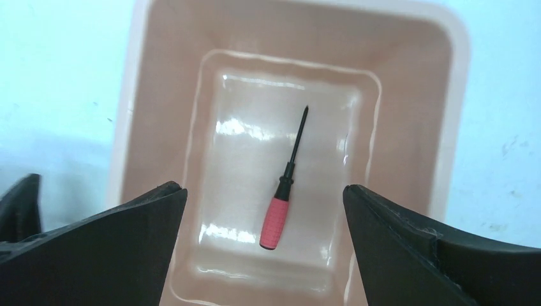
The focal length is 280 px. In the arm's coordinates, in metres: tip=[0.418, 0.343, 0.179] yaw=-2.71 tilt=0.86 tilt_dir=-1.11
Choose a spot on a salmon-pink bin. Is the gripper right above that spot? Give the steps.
Salmon-pink bin: pixel (446, 115)
Spot straight below the gripper: (270, 166)
Error right in the picture: about 0.115 m
Error up in the picture: about 0.043 m
Picture right, in the arm's axes = (cos(yaw), sin(yaw)) = (cos(-2.71), sin(-2.71)) = (-0.908, -0.418)
Picture up, in the arm's axes = (-sin(yaw), cos(yaw)) = (0.418, -0.908)
Move = error right * picture right + error up * picture up = 0.115 * (-0.908, -0.418) + 0.043 * (0.418, -0.908) = (-0.086, -0.087) m
Target = tip + move = (0.418, 0.343) + (-0.086, -0.087) = (0.332, 0.256) m
Length of the move = sqrt((-0.086)^2 + (-0.087)^2) = 0.122 m
Lined up (within 0.02 m)? 0.122 >= 0.02, so no
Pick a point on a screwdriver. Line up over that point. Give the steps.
Screwdriver: pixel (285, 185)
Spot straight below the gripper: (270, 166)
Error right in the picture: about 0.016 m
Error up in the picture: about -0.020 m
Picture right, in the arm's axes = (cos(yaw), sin(yaw)) = (cos(-2.71), sin(-2.71)) = (-0.908, -0.418)
Picture up, in the arm's axes = (-sin(yaw), cos(yaw)) = (0.418, -0.908)
Move = error right * picture right + error up * picture up = 0.016 * (-0.908, -0.418) + (-0.020) * (0.418, -0.908) = (-0.023, 0.011) m
Target = tip + move = (0.418, 0.343) + (-0.023, 0.011) = (0.395, 0.354) m
Length of the move = sqrt((-0.023)^2 + 0.011^2) = 0.025 m
Lined up already (within 0.02 m)? 0.025 >= 0.02, so no
